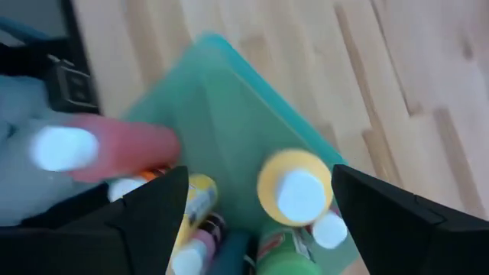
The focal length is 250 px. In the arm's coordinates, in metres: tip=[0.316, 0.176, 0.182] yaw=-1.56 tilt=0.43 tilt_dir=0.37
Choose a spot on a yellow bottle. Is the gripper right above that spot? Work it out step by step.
Yellow bottle: at (294, 188)
Going straight down, the gripper lands at: (273, 165)
Error right in the image ≈ 0.014 m
Error up in the image ≈ -0.012 m
Image right, in the arm's axes = (cos(yaw), sin(yaw)) = (cos(-1.56), sin(-1.56)) = (0.011, -1.000)
Image up, in the arm's axes = (-sin(yaw), cos(yaw)) = (1.000, 0.011)
Move = error right × image right + error up × image up = 0.014 × (0.011, -1.000) + (-0.012) × (1.000, 0.011) = (-0.012, -0.014) m
New position = tip + move = (0.316, 0.176) + (-0.012, -0.014) = (0.304, 0.162) m
Distance to move = √((-0.012)² + (-0.014)²) = 0.018 m
Lined up (within 0.02 m)? 0.018 < 0.02, so yes
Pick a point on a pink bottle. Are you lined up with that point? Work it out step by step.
Pink bottle: at (101, 147)
Going straight down, the gripper lands at: (273, 165)
Error right in the image ≈ -0.117 m
Error up in the image ≈ 0.011 m
Image right, in the arm's axes = (cos(yaw), sin(yaw)) = (cos(-1.56), sin(-1.56)) = (0.011, -1.000)
Image up, in the arm's axes = (-sin(yaw), cos(yaw)) = (1.000, 0.011)
Move = error right × image right + error up × image up = -0.117 × (0.011, -1.000) + 0.011 × (1.000, 0.011) = (0.010, 0.117) m
New position = tip + move = (0.316, 0.176) + (0.010, 0.117) = (0.326, 0.293) m
Distance to move = √(0.010² + 0.117²) = 0.117 m
Lined up (within 0.02 m)? 0.117 ≥ 0.02, so no
